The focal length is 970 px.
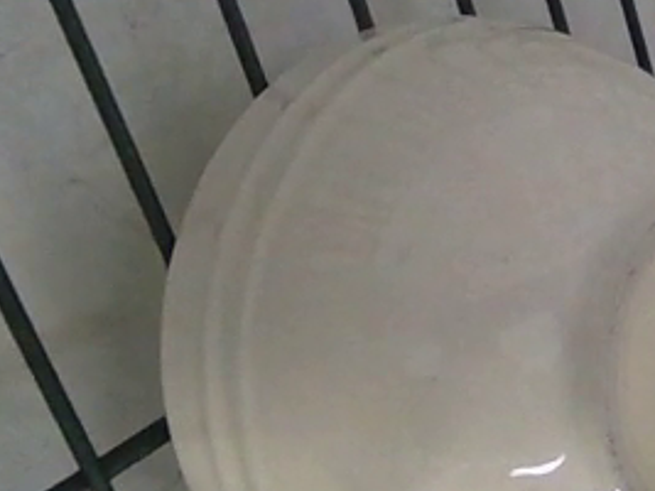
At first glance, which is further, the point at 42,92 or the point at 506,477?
the point at 42,92

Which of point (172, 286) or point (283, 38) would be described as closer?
point (172, 286)

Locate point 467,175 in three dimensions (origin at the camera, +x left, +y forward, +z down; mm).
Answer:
(-18, 124, -9)

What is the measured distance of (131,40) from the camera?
0.18 metres

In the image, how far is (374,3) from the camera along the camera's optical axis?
0.687ft

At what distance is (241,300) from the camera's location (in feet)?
0.44

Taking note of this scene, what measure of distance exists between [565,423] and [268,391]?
39 mm

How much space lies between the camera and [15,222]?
0.564 feet

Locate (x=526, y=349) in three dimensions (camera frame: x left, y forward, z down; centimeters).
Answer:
(-2.5, 12.0, 1.3)

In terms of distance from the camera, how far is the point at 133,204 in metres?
0.18

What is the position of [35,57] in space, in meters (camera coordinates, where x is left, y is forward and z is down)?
(0.049, 0.172, -0.032)

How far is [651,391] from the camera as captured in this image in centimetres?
12.7

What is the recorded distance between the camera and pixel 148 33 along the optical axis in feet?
0.60

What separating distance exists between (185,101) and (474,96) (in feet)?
0.24

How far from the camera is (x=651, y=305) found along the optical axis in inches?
5.01

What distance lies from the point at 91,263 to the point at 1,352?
0.02 meters

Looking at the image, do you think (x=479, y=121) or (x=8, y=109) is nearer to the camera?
(x=479, y=121)

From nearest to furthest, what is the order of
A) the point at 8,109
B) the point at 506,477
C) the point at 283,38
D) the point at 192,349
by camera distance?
the point at 506,477 < the point at 192,349 < the point at 8,109 < the point at 283,38

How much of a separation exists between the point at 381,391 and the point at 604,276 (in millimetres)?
33

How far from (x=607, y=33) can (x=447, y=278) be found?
155 mm

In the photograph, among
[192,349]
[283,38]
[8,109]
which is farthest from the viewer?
[283,38]

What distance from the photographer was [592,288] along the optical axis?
0.402 feet

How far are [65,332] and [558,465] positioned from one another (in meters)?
0.09
